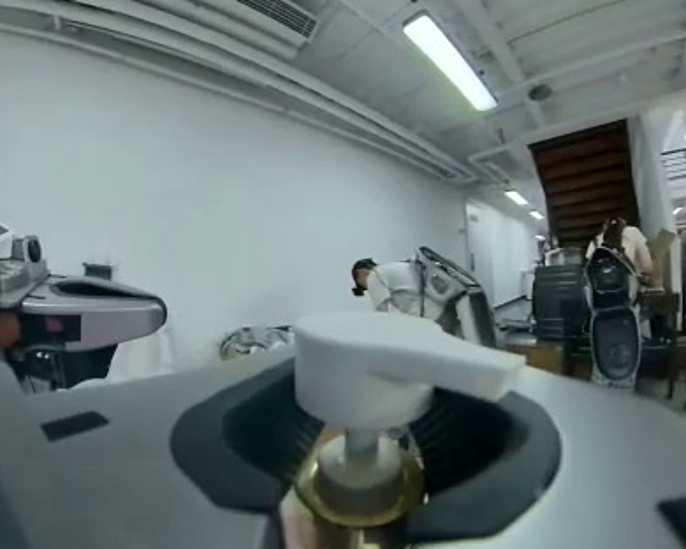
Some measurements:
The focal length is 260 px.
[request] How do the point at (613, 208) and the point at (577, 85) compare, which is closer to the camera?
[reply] the point at (577, 85)
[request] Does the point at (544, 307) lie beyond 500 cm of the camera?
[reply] no
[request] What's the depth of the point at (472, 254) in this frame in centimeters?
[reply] 444 cm
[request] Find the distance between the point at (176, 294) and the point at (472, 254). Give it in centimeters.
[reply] 440 cm
